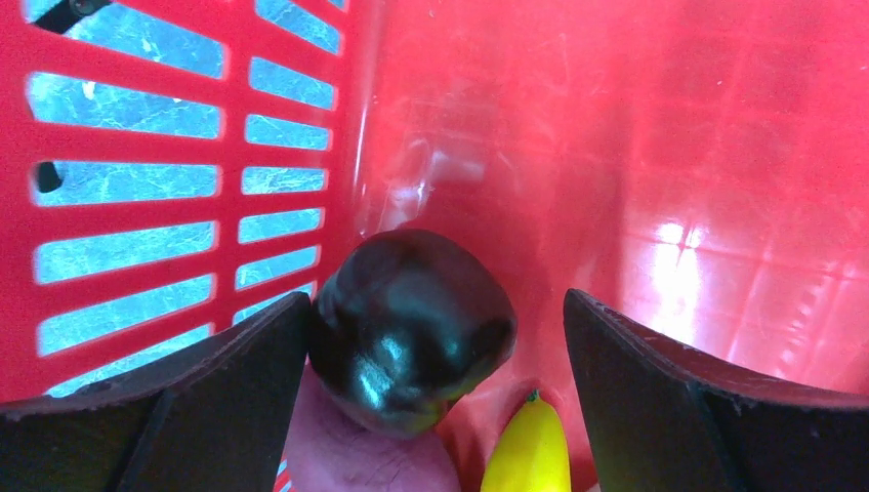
**Closer to the jaws, the food located at x=529, y=461 or is it the dark eggplant?**
The dark eggplant

